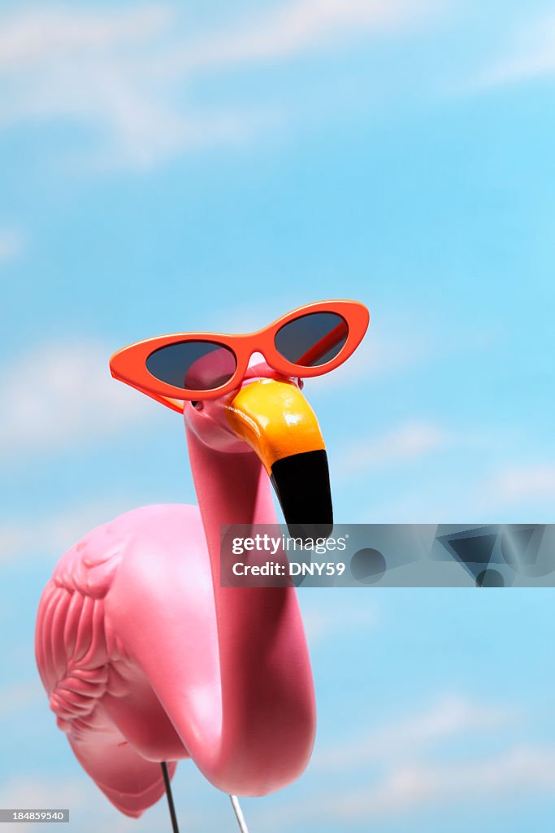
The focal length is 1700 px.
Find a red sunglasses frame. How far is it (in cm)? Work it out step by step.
Pixel: (242, 353)
Edges: (114, 378), (367, 325)
Size in pixels = √((367 − 114)² + (378 − 325)²) = 258 px
Real size ≈ 13.8 cm
Distance from the camera = focal length × real size / size in pixels = 1700 × 13.8 / 258 = 90.9 cm
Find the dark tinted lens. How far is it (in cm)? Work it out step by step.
Pixel: (193, 365)
Edges: (146, 364), (236, 366)
Size in pixels = √((236 − 146)² + (366 − 364)²) = 90 px
Real size ≈ 4.8 cm
Distance from the camera = focal length × real size / size in pixels = 1700 × 4.8 / 90 = 90.7 cm
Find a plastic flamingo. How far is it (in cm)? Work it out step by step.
Pixel: (173, 602)
Edges: (136, 814), (289, 315)
Size in pixels = √((289 − 136)² + (814 − 315)²) = 522 px
Real size ≈ 31.8 cm
Distance from the camera = focal length × real size / size in pixels = 1700 × 31.8 / 522 = 103.6 cm
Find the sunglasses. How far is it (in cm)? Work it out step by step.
Pixel: (232, 353)
Edges: (114, 378), (367, 325)
Size in pixels = √((367 − 114)² + (378 − 325)²) = 258 px
Real size ≈ 13.9 cm
Distance from the camera = focal length × real size / size in pixels = 1700 × 13.9 / 258 = 91.6 cm
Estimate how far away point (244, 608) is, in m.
0.949
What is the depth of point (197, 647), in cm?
106.5
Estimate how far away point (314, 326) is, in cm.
93.6
